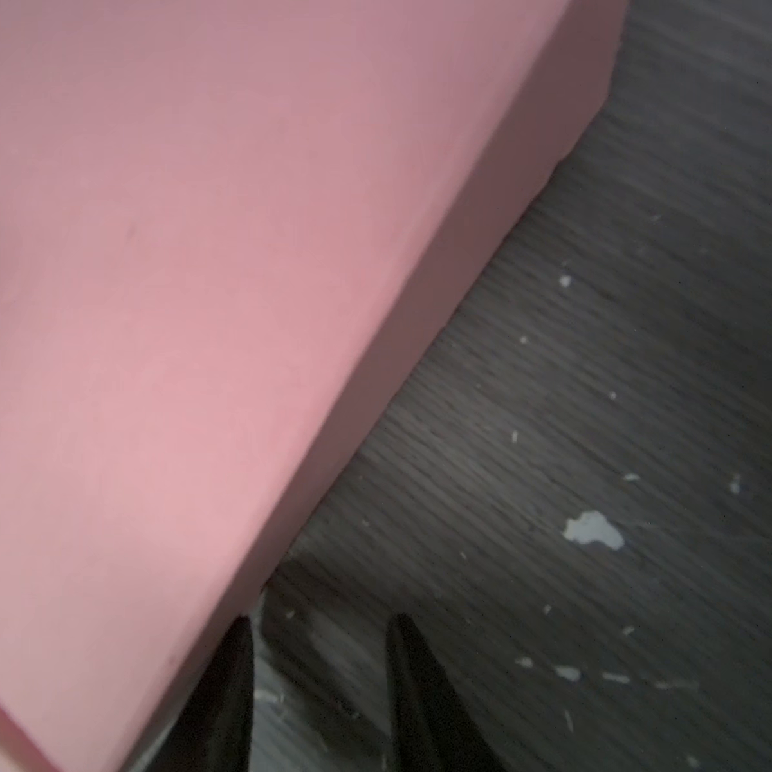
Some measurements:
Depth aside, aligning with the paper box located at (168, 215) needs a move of 2.5 centimetres left and 7.9 centimetres up.
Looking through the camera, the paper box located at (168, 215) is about 7.2 centimetres away.
